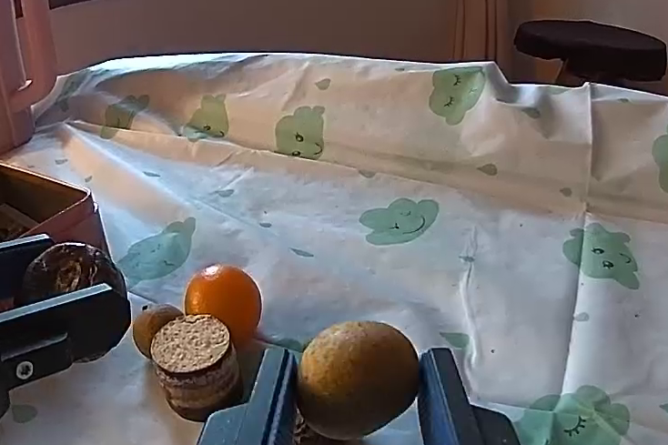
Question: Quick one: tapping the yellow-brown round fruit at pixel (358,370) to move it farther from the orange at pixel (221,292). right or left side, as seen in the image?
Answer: left

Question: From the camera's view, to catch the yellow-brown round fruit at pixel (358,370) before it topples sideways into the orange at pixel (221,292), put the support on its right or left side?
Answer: left

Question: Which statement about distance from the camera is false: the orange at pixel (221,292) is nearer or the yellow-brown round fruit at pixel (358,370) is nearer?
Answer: the orange is nearer

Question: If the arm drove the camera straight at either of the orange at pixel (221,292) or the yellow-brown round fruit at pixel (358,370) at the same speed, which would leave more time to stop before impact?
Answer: the orange

